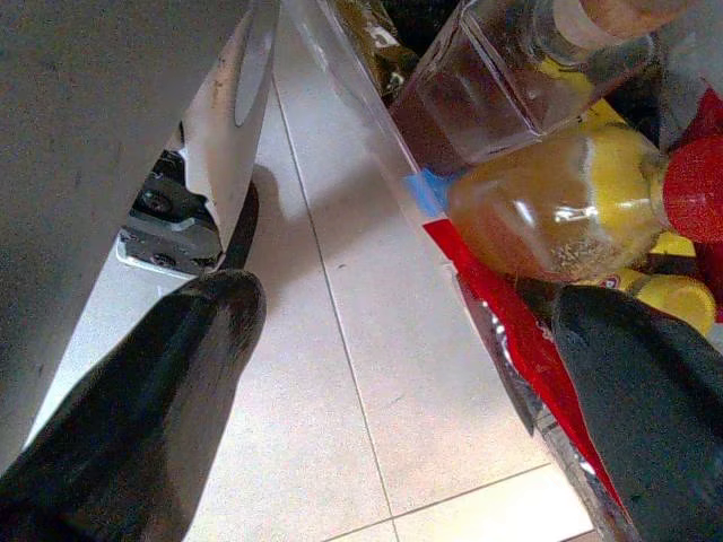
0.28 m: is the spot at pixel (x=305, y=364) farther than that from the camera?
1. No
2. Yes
2.
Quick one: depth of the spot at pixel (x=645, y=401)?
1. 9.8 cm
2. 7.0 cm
2.
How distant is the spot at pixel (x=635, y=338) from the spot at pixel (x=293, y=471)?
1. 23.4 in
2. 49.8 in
1.
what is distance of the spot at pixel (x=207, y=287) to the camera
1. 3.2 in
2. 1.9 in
1.
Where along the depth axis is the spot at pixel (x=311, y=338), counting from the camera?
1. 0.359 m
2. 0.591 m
2.
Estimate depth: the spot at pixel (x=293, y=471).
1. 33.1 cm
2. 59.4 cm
2.
